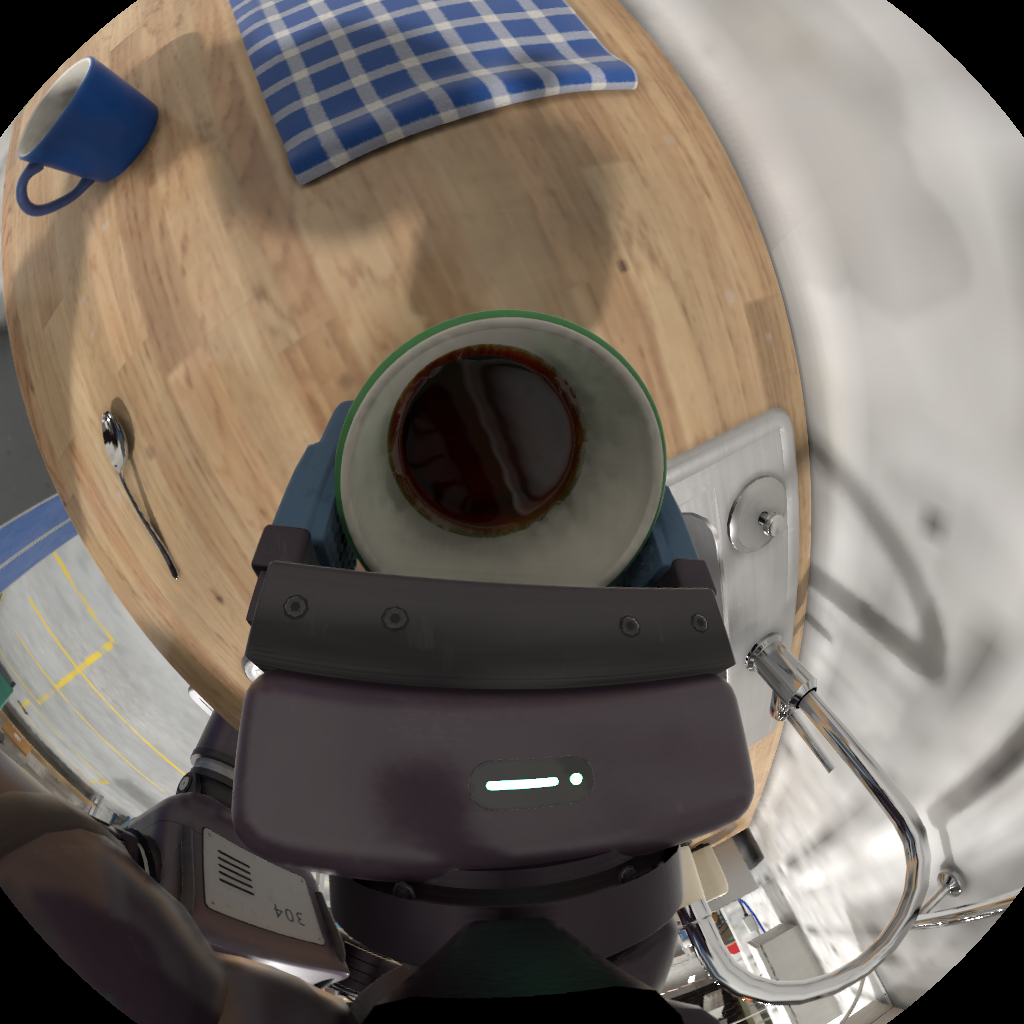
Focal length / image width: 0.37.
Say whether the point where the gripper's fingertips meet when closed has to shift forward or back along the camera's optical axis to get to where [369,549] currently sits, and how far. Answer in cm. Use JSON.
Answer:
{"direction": "back", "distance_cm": 4.3}

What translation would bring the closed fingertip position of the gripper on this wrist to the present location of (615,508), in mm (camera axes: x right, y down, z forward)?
(38, 17, -21)

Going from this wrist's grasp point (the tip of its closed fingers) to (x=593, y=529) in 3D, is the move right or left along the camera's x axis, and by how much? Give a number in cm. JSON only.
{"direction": "right", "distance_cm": 3.3}

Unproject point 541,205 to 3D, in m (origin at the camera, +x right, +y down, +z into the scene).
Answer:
(0.017, -0.177, 0.171)

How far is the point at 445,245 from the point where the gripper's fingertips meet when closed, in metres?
0.140

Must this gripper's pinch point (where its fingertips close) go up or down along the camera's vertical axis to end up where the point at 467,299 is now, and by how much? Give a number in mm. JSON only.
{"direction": "up", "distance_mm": 99}

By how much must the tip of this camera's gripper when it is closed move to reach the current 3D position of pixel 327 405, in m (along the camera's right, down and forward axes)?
(-0.098, -0.043, 0.067)

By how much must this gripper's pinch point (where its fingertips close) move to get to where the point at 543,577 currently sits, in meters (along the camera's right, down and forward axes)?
(0.018, 0.038, -0.016)

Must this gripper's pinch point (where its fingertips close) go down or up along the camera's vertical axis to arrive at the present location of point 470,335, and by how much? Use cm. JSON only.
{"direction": "up", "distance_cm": 2.1}

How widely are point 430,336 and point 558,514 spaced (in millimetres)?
85

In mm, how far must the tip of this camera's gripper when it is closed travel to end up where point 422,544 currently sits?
37

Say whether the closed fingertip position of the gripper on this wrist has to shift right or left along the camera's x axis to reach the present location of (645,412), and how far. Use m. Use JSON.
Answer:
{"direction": "right", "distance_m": 0.039}

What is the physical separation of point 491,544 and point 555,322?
0.085 meters

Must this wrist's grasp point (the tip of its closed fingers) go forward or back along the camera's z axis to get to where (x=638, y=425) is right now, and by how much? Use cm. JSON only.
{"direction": "back", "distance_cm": 4.0}

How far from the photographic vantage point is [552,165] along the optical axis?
161mm

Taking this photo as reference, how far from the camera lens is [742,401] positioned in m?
0.235

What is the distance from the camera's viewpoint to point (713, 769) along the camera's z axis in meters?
0.051

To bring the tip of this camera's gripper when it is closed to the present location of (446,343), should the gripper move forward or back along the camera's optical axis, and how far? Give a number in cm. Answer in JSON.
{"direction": "back", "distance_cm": 5.1}

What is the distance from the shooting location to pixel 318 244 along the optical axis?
0.161 m

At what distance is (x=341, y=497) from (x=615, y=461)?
0.077 m
